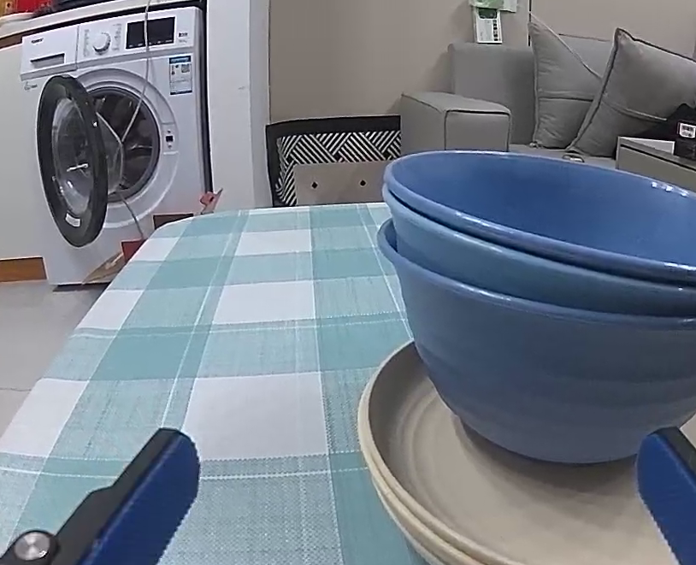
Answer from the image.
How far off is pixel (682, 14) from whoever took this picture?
1802 mm
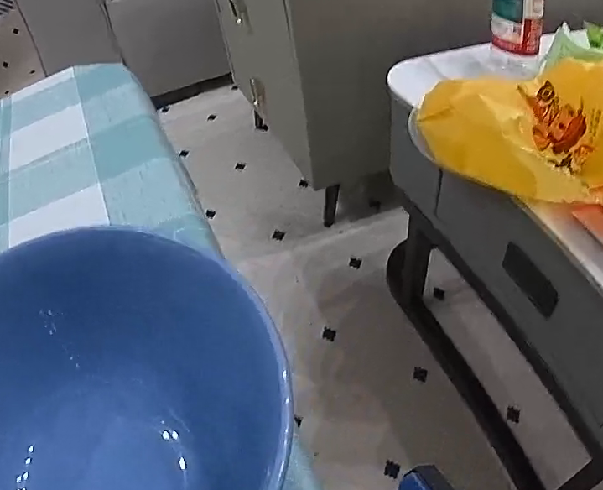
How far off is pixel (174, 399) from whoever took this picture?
199 mm
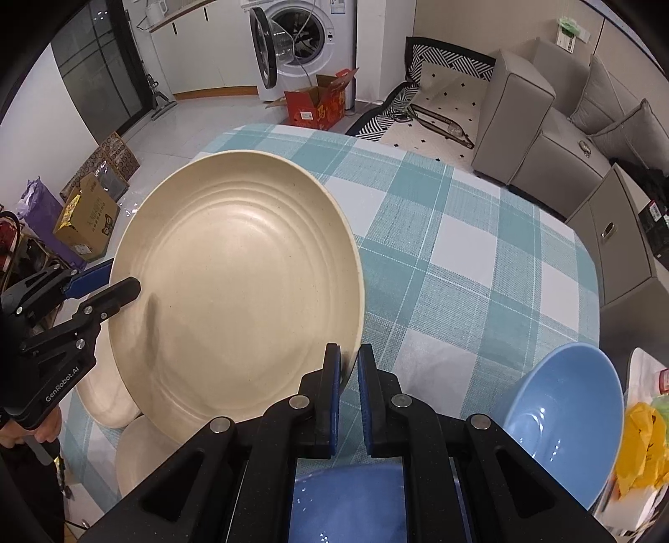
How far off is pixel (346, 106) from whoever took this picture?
1097 mm
